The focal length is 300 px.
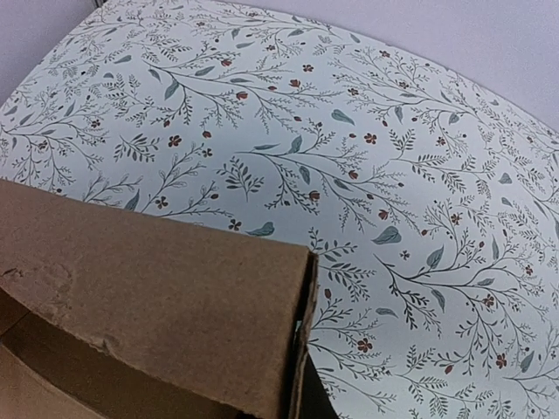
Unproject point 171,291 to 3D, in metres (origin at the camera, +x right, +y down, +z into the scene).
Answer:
(-0.024, 0.018, 0.060)

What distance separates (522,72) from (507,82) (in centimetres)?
3.9

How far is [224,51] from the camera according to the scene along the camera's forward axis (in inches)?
15.81

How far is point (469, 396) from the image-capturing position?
0.230 metres

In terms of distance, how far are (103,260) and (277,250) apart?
0.046 m

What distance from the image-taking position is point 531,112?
411 millimetres

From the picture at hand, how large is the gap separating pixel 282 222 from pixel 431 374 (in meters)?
0.222

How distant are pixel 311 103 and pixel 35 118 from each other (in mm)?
422

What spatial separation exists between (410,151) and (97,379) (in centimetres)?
38.0

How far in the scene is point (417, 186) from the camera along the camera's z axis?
1.071 feet

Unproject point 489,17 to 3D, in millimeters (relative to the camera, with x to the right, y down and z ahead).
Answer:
(327, -297, 319)

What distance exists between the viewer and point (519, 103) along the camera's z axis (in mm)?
412

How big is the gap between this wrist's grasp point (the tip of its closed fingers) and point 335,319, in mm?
184

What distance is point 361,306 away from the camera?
0.880 ft

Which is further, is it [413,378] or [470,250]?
[470,250]

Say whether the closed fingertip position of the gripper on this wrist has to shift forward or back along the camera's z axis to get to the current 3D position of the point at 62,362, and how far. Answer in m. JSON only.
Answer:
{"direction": "forward", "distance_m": 0.020}

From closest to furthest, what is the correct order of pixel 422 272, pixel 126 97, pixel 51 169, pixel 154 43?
pixel 422 272, pixel 51 169, pixel 126 97, pixel 154 43

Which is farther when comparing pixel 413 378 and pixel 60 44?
pixel 60 44

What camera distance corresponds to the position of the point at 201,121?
1.127 ft

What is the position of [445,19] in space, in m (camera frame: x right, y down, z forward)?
(0.263, -0.301, 0.361)

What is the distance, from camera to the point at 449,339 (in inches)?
10.11

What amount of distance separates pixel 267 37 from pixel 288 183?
26.6 centimetres

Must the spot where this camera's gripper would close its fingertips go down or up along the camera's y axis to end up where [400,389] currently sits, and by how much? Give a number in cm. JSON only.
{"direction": "down", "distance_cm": 12.4}

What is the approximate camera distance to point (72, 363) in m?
0.115

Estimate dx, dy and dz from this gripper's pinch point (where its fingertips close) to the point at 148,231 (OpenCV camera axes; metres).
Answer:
(-0.039, -0.046, -0.014)

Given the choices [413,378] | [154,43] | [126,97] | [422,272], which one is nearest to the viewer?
[413,378]

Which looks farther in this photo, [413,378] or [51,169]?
[51,169]
